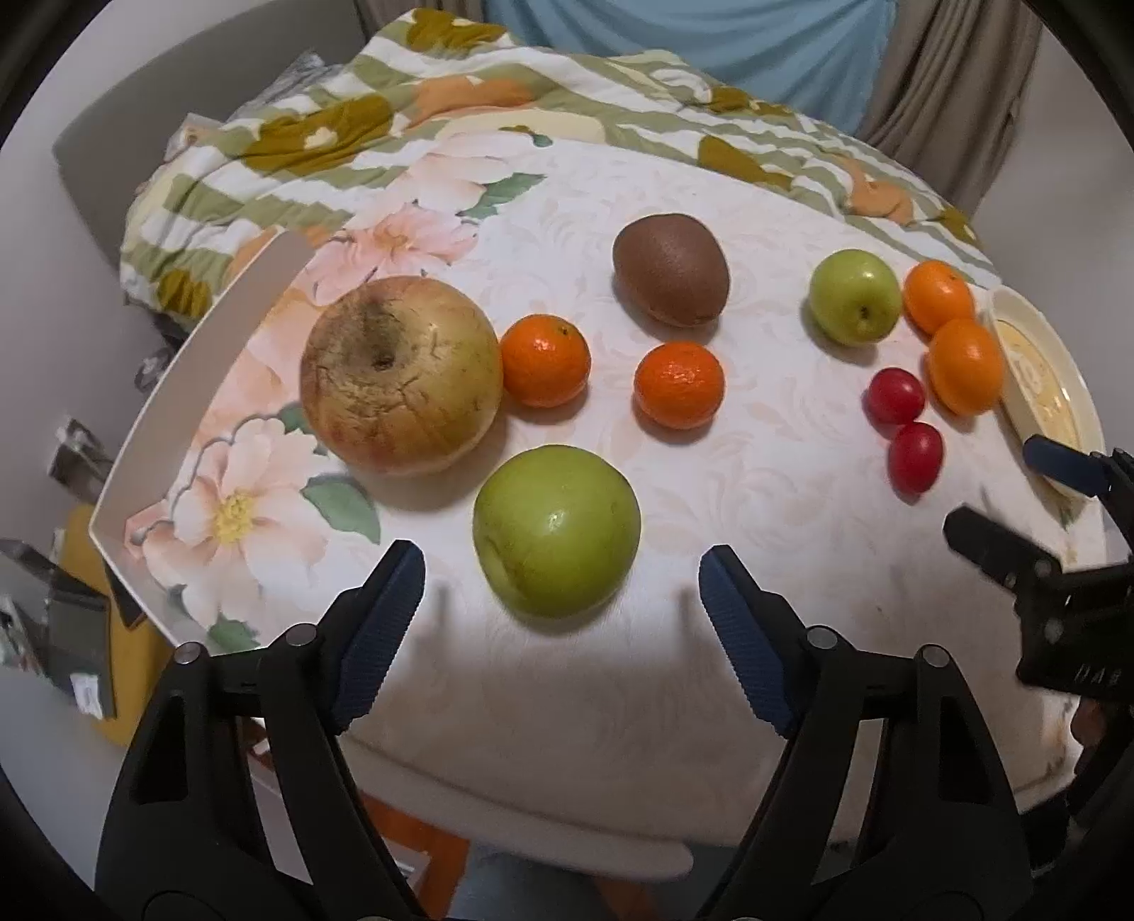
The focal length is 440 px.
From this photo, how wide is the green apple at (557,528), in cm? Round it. 5 centimetres
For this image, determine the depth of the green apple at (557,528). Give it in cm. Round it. 11 centimetres
